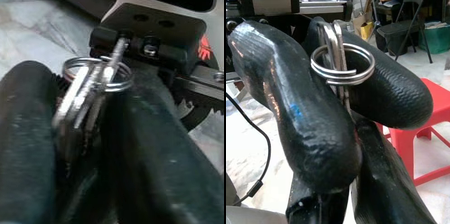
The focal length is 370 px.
Of the keys seen at (85, 94) and pixel (142, 29), the one with the larger depth is pixel (142, 29).
Of pixel (136, 87) and pixel (197, 75), the one farther from the camera is pixel (197, 75).
Looking at pixel (105, 33) and pixel (149, 79), the one further back is pixel (105, 33).
